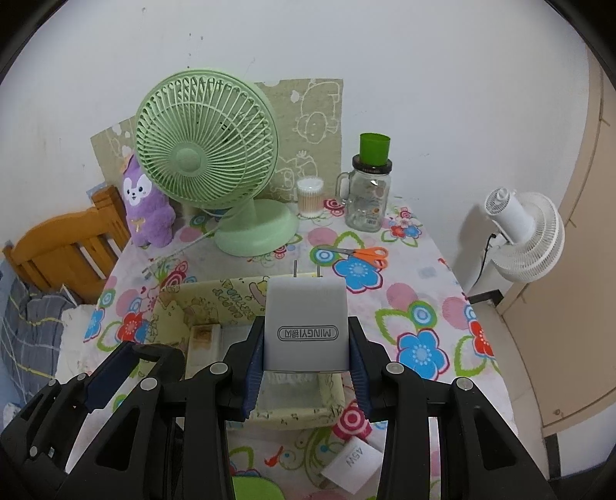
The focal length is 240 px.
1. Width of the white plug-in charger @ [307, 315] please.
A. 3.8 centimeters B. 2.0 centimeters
A. 3.8 centimeters
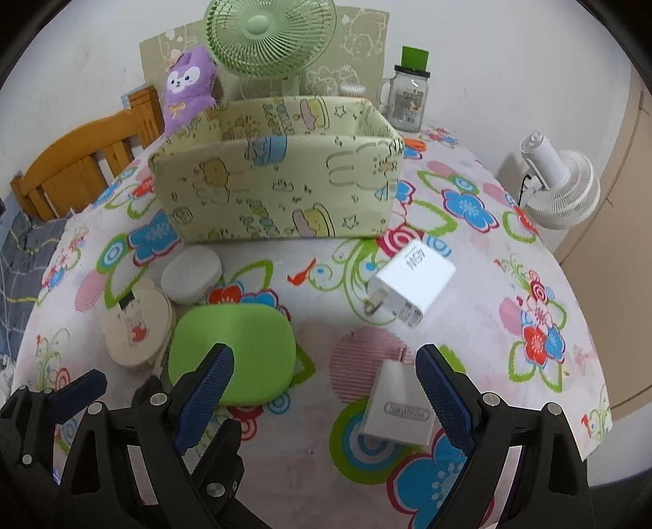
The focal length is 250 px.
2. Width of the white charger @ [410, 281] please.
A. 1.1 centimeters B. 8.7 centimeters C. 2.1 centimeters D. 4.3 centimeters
D. 4.3 centimeters
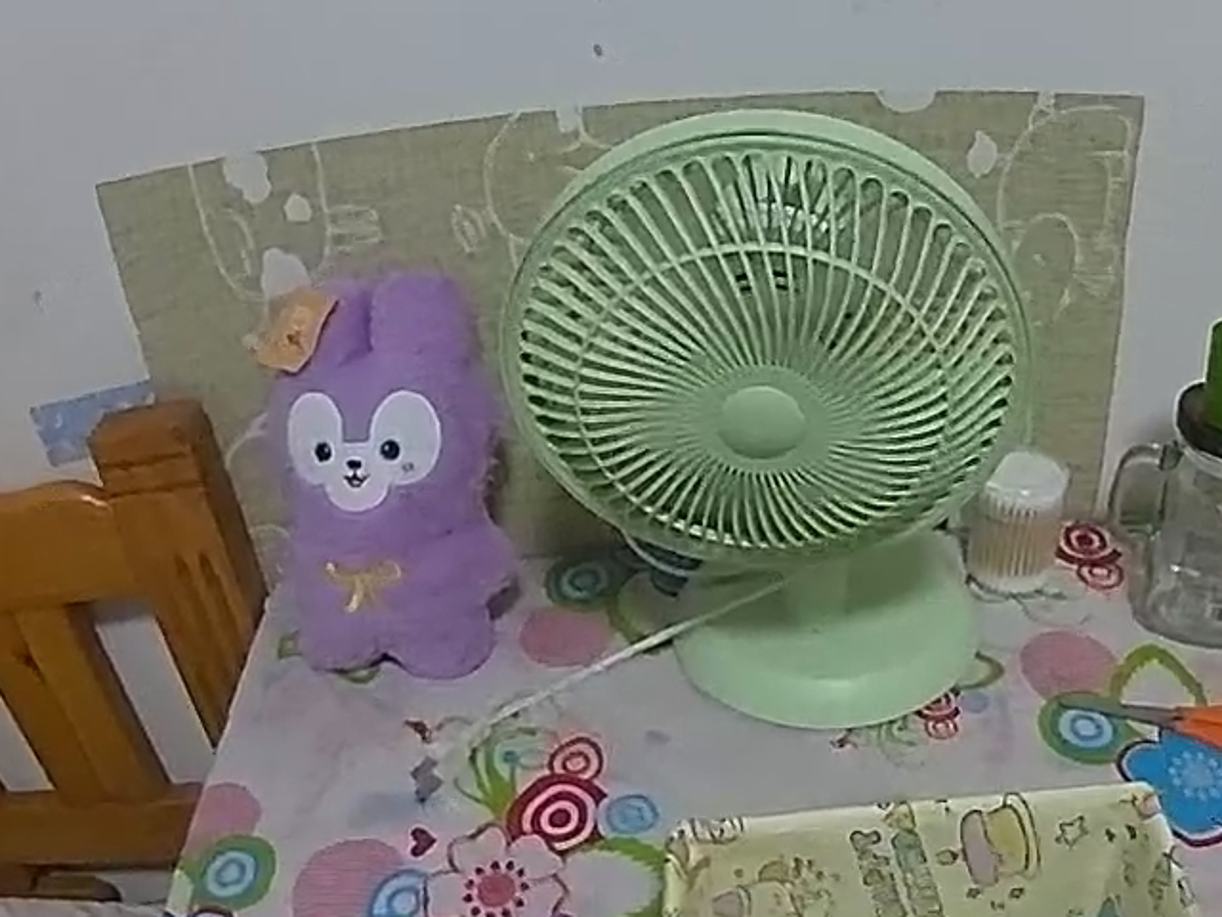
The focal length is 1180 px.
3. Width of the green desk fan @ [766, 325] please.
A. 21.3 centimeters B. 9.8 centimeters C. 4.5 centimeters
A. 21.3 centimeters
